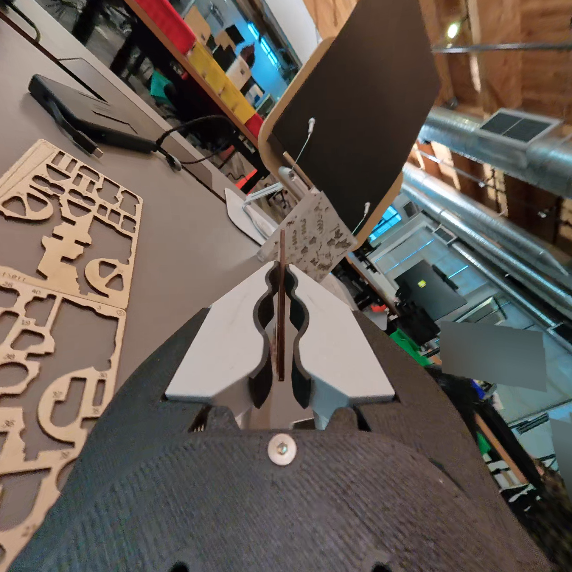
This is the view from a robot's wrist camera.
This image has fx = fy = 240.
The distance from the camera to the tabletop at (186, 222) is 33 cm.
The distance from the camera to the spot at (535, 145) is 234 cm.
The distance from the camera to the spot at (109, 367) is 15 cm.
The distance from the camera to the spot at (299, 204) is 43 cm.
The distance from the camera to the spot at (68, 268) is 16 cm.
